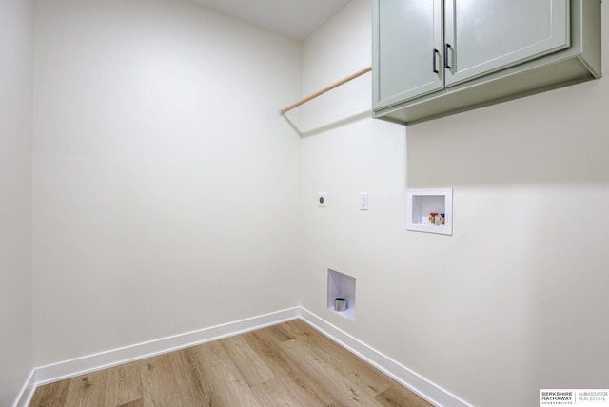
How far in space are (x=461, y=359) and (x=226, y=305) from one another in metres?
1.72

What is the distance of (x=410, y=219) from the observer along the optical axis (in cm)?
173

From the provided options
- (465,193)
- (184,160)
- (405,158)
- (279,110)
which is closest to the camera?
(465,193)

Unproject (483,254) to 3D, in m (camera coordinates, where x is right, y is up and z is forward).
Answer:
(0.88, -0.25, 1.39)

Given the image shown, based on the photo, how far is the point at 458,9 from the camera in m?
1.19

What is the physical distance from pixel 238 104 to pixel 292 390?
2.14m

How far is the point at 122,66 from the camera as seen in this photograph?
1940mm

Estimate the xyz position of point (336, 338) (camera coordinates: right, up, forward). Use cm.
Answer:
(26, -108, 229)

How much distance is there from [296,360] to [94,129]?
2.07 metres

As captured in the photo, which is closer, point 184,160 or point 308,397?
point 308,397

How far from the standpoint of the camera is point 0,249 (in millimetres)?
1287

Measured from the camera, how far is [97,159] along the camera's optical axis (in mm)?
1882

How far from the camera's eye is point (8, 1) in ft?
4.43

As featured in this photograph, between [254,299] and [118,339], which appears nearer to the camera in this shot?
[118,339]

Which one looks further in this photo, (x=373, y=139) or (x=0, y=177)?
(x=373, y=139)

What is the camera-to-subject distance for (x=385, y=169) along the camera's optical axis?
190 cm

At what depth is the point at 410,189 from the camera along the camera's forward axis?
174 cm

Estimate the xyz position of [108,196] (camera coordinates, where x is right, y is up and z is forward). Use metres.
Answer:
(-1.32, 0.05, 1.92)

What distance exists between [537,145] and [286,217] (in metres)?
1.91

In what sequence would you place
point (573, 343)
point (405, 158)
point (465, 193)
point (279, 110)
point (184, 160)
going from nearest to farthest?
point (573, 343), point (465, 193), point (405, 158), point (184, 160), point (279, 110)

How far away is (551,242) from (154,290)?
2.35 meters

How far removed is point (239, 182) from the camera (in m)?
2.42

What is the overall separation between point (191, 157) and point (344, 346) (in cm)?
188
